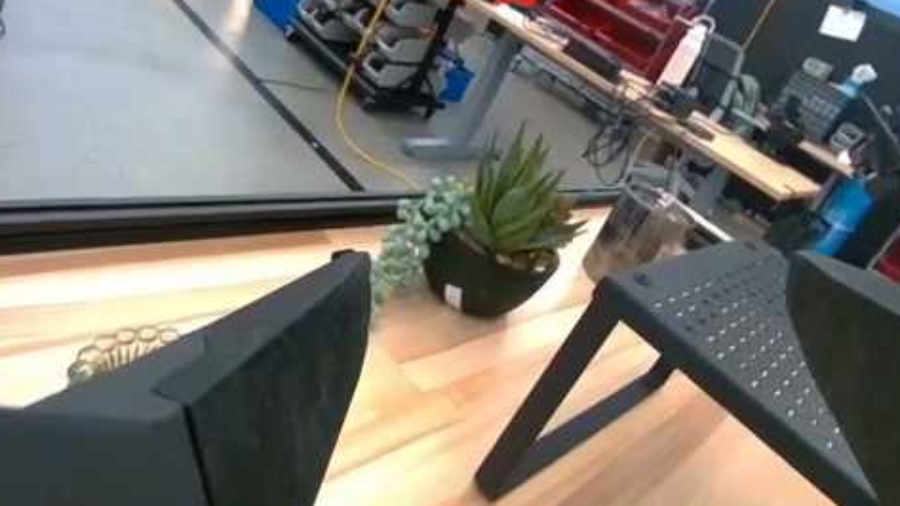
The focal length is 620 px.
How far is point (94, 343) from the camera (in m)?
0.28
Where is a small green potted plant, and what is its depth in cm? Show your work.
Position in the image: (491, 263)
Edge pixels: (465, 312), (545, 166)
Size in pixels = √((545 - 465)² + (312 - 166)²) = 166 px
Real size ≈ 12.0 cm
Depth = focal length · real size / size in pixels = 620 · 12.0 / 166 = 44.8 cm
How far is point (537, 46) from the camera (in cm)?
248.8
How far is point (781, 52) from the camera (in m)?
4.25
